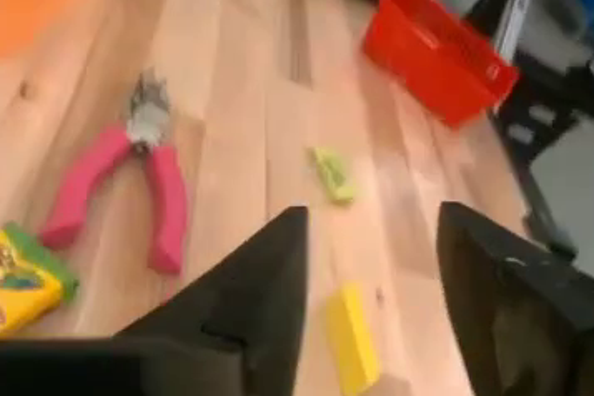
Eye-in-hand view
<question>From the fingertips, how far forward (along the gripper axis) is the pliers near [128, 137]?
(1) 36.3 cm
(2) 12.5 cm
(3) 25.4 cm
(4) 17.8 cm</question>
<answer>(4) 17.8 cm</answer>
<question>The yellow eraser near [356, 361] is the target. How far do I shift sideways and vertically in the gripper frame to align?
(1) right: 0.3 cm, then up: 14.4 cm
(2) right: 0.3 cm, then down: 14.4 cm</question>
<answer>(2) right: 0.3 cm, then down: 14.4 cm</answer>
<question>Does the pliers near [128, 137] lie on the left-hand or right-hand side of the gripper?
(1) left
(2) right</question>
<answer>(1) left</answer>
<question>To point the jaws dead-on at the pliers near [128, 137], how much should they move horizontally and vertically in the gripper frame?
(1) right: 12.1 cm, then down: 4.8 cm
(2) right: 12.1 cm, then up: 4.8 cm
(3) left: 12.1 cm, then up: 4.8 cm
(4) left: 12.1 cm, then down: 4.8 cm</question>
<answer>(4) left: 12.1 cm, then down: 4.8 cm</answer>
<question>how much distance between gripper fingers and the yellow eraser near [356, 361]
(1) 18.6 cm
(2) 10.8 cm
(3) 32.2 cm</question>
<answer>(1) 18.6 cm</answer>
